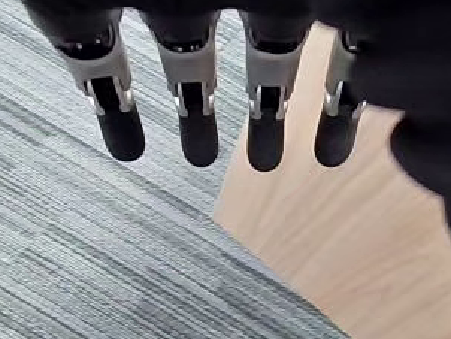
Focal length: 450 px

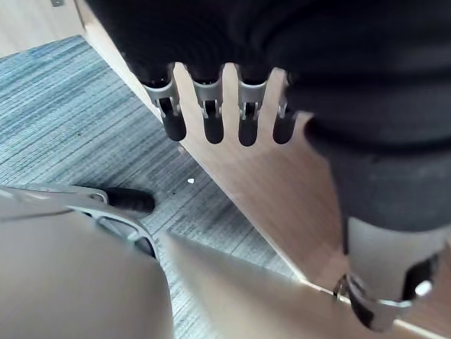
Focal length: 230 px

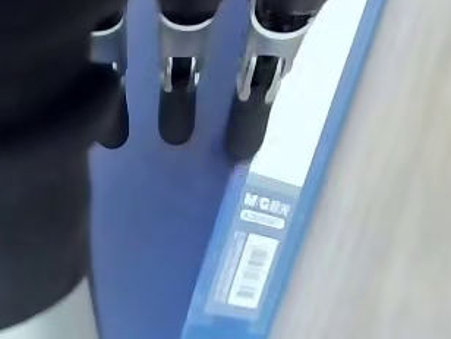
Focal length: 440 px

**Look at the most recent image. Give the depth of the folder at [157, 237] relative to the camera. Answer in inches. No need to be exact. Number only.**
6

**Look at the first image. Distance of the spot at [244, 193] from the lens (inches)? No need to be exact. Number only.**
20

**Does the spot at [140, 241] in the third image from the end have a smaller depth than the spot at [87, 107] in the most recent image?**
no

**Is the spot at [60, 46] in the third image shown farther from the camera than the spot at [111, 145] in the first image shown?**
no

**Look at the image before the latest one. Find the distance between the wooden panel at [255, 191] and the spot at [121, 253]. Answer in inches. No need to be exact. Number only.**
18

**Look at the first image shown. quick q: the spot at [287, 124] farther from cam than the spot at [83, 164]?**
no

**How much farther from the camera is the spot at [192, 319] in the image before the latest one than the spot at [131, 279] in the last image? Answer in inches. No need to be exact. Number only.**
15

